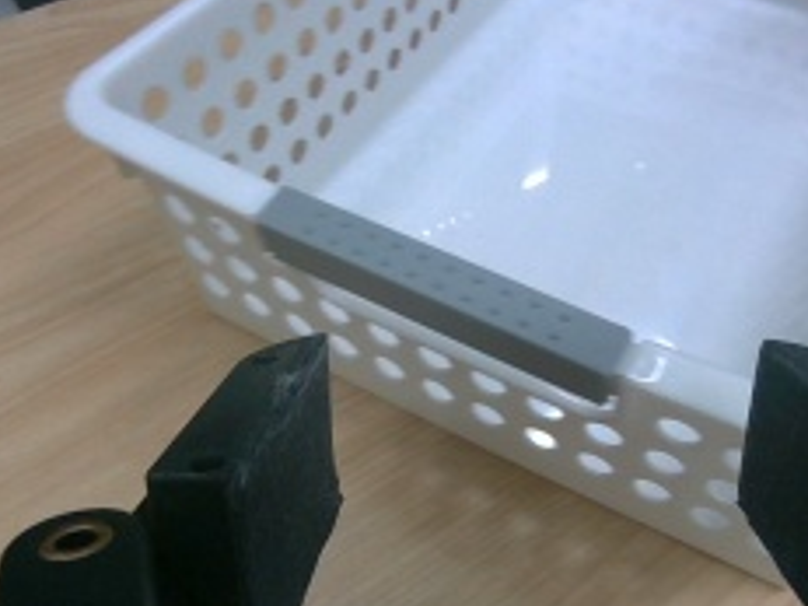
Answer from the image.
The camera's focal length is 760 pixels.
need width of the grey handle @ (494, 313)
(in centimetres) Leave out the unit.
1.5

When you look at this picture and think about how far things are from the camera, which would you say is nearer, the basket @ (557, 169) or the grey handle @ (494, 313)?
grey handle

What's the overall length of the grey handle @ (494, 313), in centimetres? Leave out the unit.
7.8

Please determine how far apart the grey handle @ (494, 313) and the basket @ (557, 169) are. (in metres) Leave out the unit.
0.153

